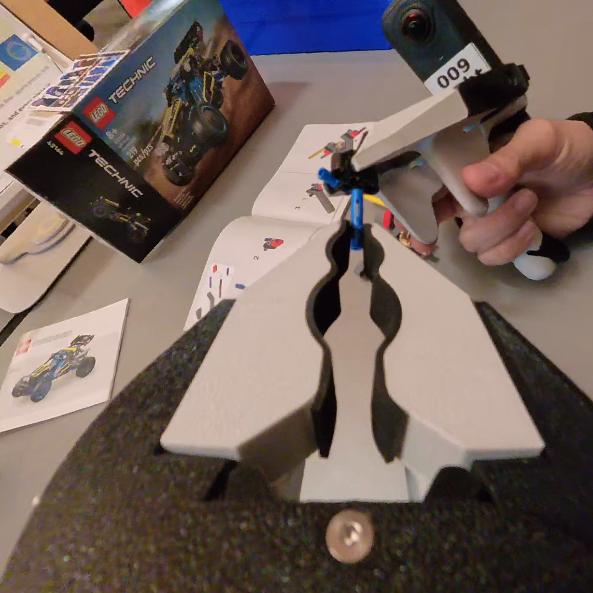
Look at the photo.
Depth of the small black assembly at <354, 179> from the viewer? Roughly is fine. 0.15 metres.
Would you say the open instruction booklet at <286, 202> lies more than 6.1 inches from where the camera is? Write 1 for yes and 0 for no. 1
